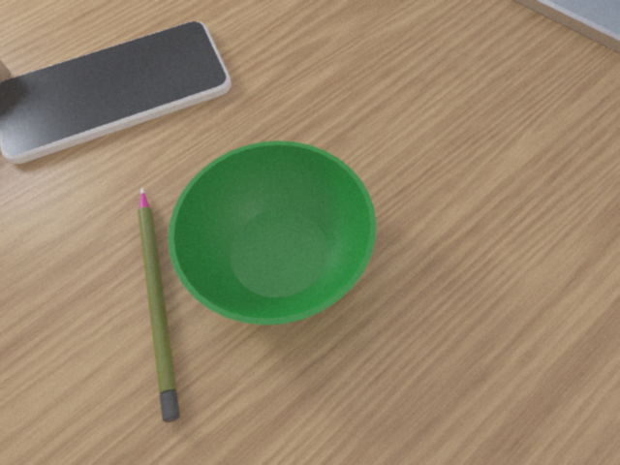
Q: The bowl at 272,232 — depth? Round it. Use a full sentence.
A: Relative to the camera, the bowl at 272,232 sits at a depth of 28 cm.
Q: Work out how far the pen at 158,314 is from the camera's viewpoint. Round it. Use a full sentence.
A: The pen at 158,314 appears at a camera distance of 26 cm.
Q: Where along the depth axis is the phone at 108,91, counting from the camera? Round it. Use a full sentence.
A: The photo places the phone at 108,91 at a depth of 33 cm.
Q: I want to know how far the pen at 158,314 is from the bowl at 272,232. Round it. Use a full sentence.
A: The vector from the pen at 158,314 to the bowl at 272,232 has a length of 8 cm.
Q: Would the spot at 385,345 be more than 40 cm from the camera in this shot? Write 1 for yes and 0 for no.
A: 0
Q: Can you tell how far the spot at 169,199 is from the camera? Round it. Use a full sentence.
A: The spot at 169,199 lies at roughly 30 cm from the camera.
